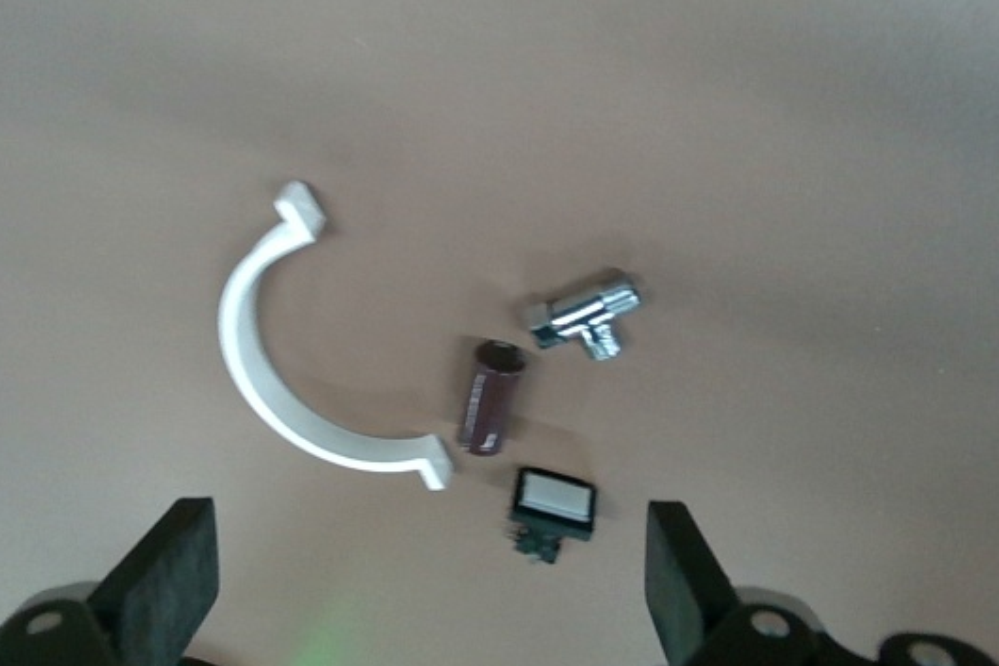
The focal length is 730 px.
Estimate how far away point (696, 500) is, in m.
0.440
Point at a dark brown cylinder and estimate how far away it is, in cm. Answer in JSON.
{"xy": [498, 359], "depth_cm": 40.1}
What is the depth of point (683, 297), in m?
0.384
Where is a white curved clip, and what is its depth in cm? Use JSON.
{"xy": [327, 440], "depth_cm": 44.9}
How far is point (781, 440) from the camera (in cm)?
41.2
